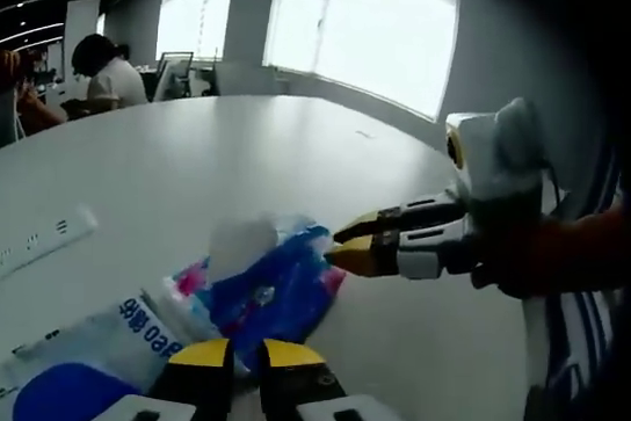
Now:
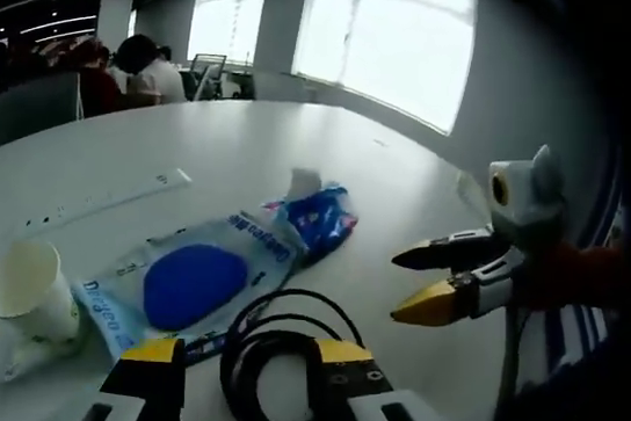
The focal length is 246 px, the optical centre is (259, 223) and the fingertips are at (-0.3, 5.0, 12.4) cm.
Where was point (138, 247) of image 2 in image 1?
[5, 362]
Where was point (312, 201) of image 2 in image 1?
[262, 267]
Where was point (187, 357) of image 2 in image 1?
out of view
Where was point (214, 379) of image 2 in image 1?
out of view
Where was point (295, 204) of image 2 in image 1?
[224, 286]
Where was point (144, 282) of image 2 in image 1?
[13, 414]
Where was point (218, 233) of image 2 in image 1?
[104, 338]
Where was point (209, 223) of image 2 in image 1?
[92, 318]
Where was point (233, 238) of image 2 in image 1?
[124, 350]
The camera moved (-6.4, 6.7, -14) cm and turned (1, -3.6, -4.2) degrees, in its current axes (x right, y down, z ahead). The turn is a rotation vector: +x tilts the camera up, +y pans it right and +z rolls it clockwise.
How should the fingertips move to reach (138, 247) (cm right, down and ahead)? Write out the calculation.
Same point in image 1: (5, 362)
Lens distortion: too large to triangulate
Depth by eye ≈ 25.2 cm
Right of the camera ≈ -13.6 cm
Down from the camera ≈ 2.7 cm
From the fingertips = (right, down, depth) - fingertips = (-13.6, 2.7, 25.2) - (-0.3, 5.0, 12.4) = (-13.3, -2.3, 12.8) cm
Between the fingers? no
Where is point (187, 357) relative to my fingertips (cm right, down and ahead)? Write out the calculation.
Same point in image 1: out of view, so can't triangulate
Depth by eye ≈ 17.6 cm
Right of the camera ≈ -6.0 cm
Down from the camera ≈ 11.1 cm
From the fingertips = (right, down, depth) - fingertips = (-6.0, 11.1, 17.6) - (-0.3, 5.0, 12.4) = (-5.7, 6.1, 5.2) cm
Between the fingers? no
